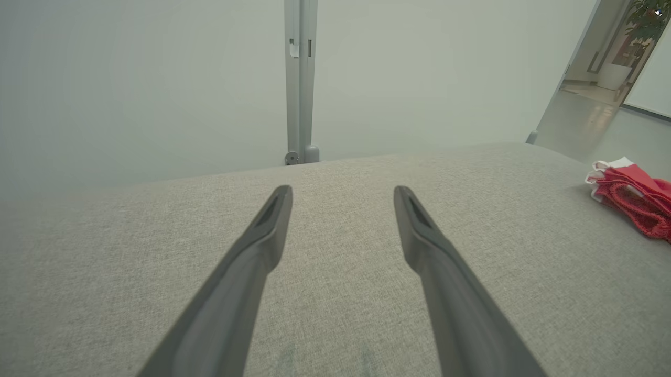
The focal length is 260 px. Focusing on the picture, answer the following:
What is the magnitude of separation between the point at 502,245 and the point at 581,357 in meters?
0.10

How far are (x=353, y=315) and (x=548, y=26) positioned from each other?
1.04 meters

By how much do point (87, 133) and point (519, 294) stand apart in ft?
2.34

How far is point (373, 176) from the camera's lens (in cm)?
34.5

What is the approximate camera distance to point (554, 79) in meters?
0.89

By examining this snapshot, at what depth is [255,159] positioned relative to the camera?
640 millimetres

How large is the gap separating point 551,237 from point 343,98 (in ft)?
1.71

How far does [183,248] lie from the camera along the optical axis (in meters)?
0.21

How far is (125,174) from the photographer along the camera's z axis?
542 mm

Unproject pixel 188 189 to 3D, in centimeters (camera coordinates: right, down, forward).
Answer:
(-16.9, 1.0, 29.3)

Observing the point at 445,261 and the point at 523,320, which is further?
the point at 523,320

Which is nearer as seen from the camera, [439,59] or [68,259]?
[68,259]

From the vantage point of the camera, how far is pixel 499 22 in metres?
0.70

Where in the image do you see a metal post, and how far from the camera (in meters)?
(299,78), 0.585 meters

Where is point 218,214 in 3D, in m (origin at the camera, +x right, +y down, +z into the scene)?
(-0.115, 0.034, 0.253)

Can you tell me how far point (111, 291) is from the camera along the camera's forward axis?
17.4cm

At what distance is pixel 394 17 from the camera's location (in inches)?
23.44

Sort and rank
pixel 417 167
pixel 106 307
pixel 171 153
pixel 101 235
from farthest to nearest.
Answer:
pixel 171 153 → pixel 417 167 → pixel 101 235 → pixel 106 307
